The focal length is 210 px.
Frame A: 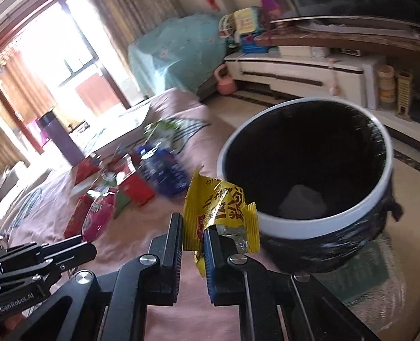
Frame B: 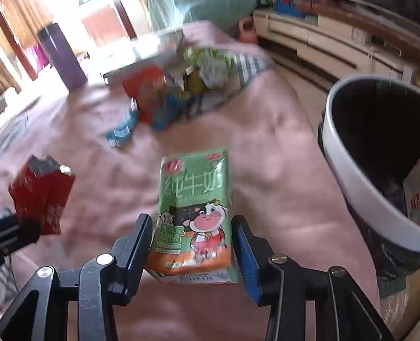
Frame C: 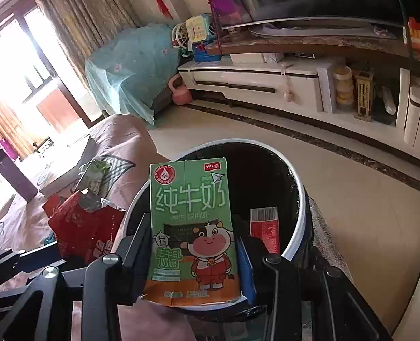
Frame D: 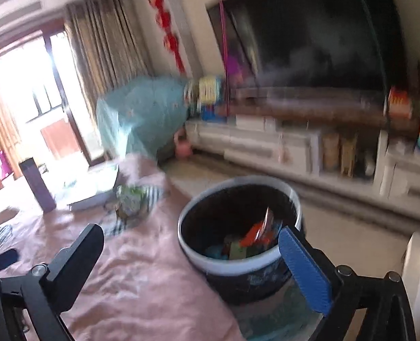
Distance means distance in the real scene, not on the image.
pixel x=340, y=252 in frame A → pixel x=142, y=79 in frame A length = 233 centimeters.
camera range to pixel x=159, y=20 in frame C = 166 centimeters.
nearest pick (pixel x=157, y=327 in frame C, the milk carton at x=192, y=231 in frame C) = The milk carton at x=192, y=231 in frame C.
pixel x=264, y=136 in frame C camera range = 106 centimeters.
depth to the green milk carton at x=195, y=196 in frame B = 11 centimeters.
